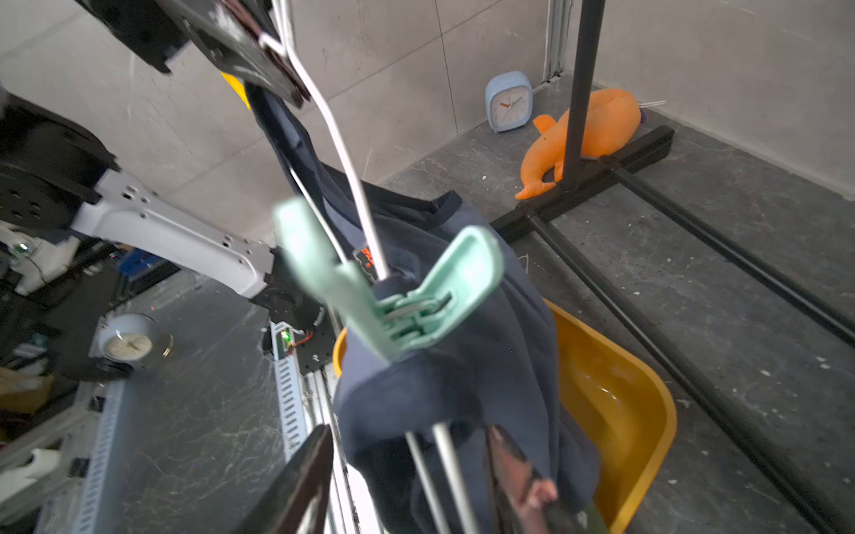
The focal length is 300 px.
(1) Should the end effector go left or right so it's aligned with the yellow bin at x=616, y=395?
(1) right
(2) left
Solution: 1
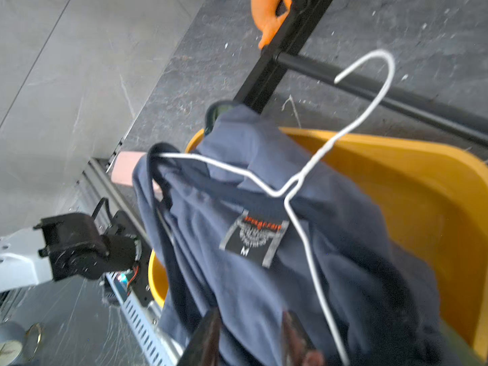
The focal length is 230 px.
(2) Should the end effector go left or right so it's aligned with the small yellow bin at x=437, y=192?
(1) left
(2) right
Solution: 2
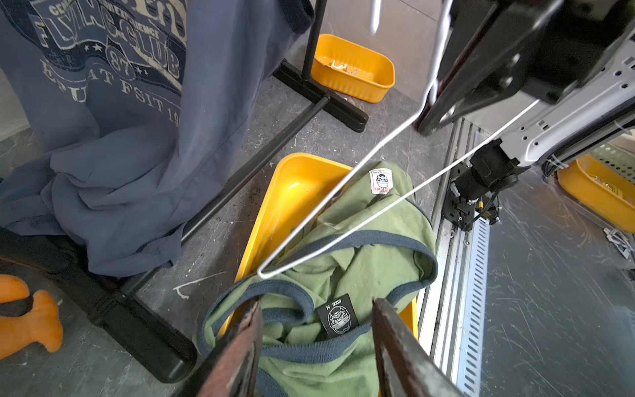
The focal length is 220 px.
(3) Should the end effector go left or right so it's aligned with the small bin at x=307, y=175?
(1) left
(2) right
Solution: 1
